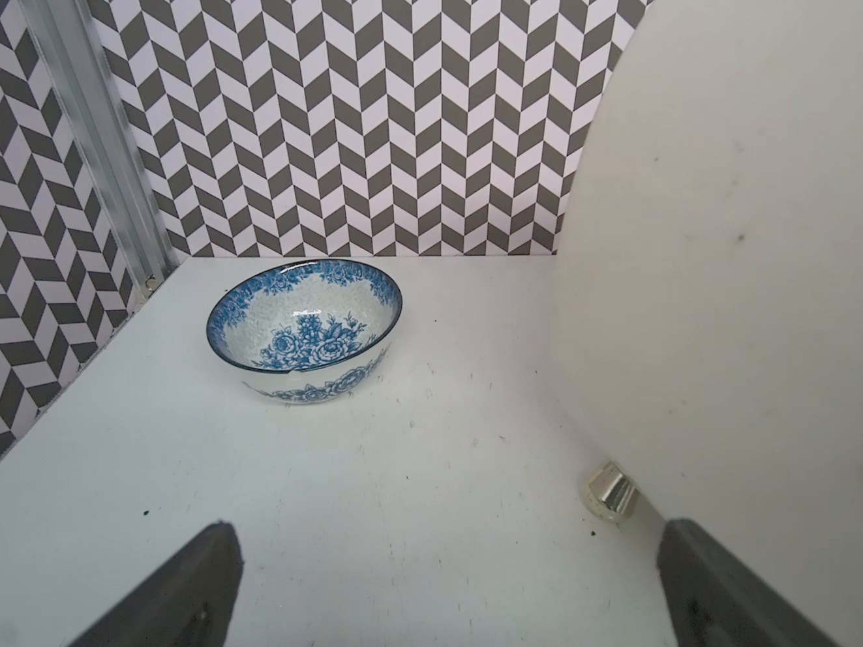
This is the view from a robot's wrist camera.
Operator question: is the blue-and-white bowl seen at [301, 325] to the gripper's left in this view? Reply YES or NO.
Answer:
YES
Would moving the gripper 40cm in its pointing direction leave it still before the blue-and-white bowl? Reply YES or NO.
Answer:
NO
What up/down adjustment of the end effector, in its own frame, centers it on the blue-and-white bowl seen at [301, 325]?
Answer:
down 9.2cm
